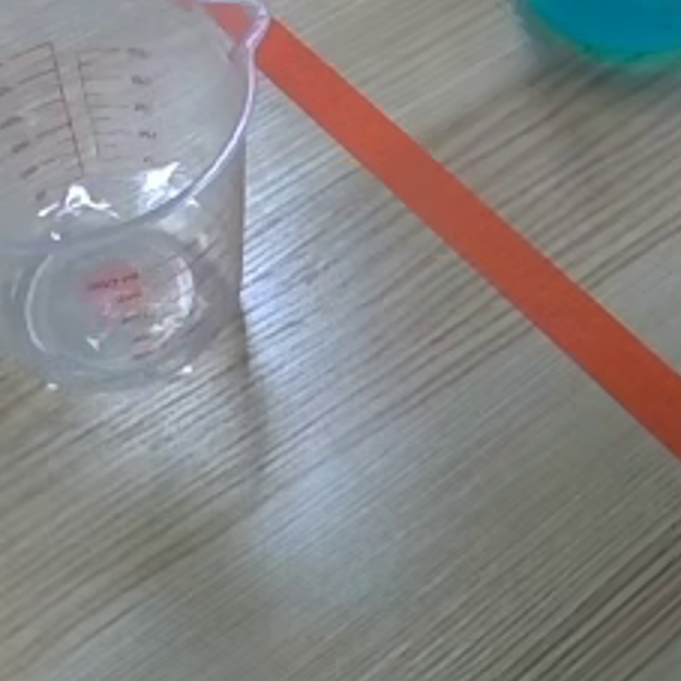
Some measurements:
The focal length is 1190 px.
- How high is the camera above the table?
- About 288 mm.
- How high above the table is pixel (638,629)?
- About 0 mm.
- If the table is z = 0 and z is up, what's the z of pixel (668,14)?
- About 19 mm.
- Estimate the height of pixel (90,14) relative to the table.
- About 76 mm.
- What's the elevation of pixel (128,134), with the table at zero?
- About 32 mm.
